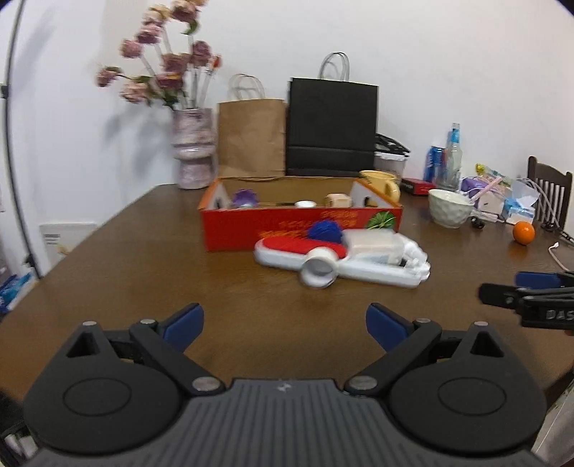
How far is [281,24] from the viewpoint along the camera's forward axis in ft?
2.100

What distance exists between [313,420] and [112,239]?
0.523 m

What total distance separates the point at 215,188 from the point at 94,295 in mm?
302

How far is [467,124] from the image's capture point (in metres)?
0.767

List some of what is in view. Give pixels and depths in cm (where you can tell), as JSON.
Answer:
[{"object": "brown bag", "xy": [251, 137], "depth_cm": 74.0}, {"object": "black bag", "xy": [332, 128], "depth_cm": 69.3}, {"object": "clear plastic box", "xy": [375, 244]}, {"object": "flower vase", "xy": [194, 155], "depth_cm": 70.4}, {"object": "blue pom-pom", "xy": [325, 230], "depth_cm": 39.1}, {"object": "white tape roll", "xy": [319, 271], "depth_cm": 33.0}]

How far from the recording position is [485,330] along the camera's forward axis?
0.249ft

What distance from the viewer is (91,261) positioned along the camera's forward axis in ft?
1.193

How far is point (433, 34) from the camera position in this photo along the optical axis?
2.052ft

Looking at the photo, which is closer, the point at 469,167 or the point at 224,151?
the point at 224,151

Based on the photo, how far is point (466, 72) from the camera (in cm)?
67.6

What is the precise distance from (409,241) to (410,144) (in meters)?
0.598

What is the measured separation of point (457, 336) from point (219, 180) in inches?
21.72

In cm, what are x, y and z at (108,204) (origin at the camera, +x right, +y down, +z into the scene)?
(-70.1, -13.8, 88.3)

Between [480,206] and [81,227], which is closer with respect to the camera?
[480,206]

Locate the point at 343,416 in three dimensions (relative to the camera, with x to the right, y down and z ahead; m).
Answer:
(0.012, 0.038, 0.048)

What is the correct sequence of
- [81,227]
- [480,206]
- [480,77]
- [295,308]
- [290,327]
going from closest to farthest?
1. [290,327]
2. [295,308]
3. [480,206]
4. [480,77]
5. [81,227]

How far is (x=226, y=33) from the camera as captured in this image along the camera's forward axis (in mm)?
648

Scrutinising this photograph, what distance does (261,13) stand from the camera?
620 mm
